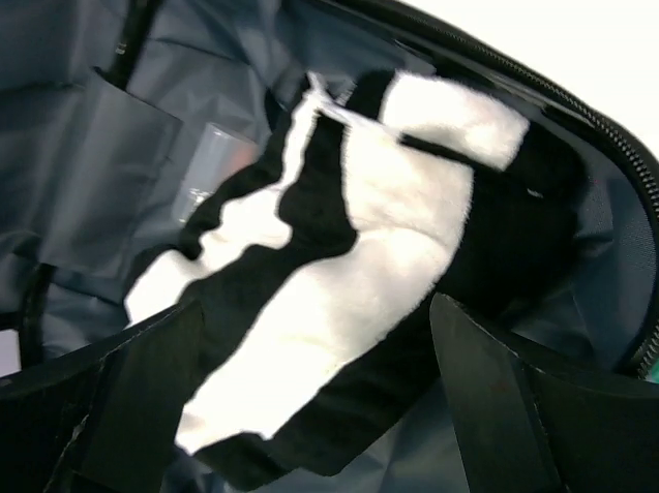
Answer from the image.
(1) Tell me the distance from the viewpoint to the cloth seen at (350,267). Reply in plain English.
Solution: Looking through the camera, the cloth seen at (350,267) is about 20.2 centimetres away.
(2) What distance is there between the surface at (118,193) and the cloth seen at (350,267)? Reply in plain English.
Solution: The straight-line distance between the surface at (118,193) and the cloth seen at (350,267) is 29.9 centimetres.
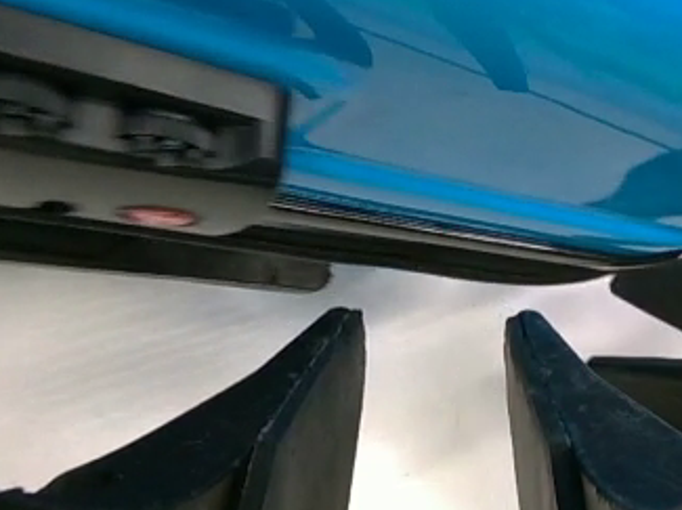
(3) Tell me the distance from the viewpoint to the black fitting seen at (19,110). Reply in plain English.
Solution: Looking through the camera, the black fitting seen at (19,110) is about 10.8 centimetres away.
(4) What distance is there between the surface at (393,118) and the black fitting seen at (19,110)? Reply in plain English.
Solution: The straight-line distance between the surface at (393,118) and the black fitting seen at (19,110) is 5.4 centimetres.
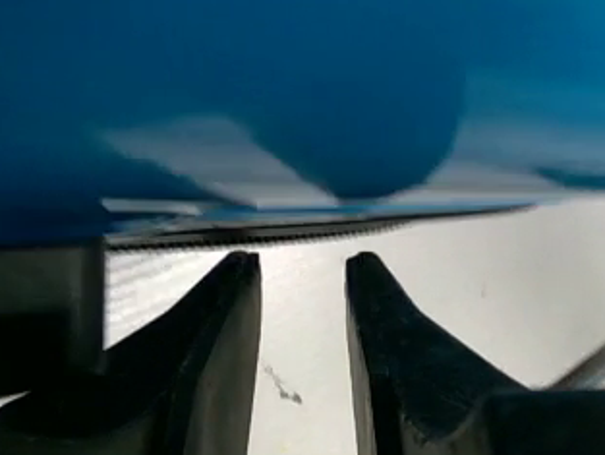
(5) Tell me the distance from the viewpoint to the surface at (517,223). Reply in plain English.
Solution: Looking through the camera, the surface at (517,223) is about 36.3 centimetres away.
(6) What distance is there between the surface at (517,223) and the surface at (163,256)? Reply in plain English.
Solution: The straight-line distance between the surface at (517,223) and the surface at (163,256) is 18.4 centimetres.
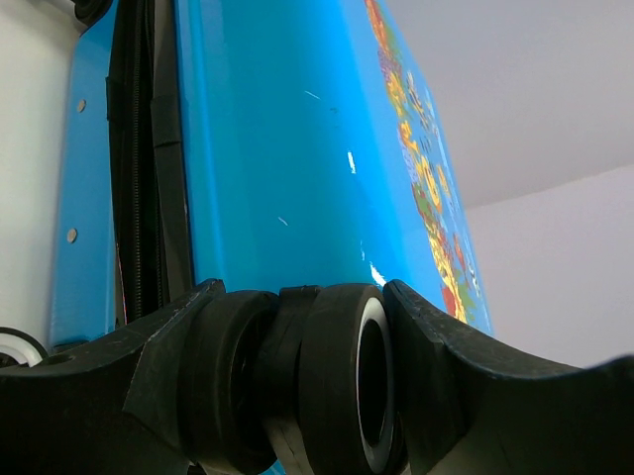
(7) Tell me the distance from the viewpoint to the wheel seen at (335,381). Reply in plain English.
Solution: Looking through the camera, the wheel seen at (335,381) is about 9.7 centimetres away.
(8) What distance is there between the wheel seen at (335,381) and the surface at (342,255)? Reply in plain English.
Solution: The straight-line distance between the wheel seen at (335,381) and the surface at (342,255) is 7.9 centimetres.
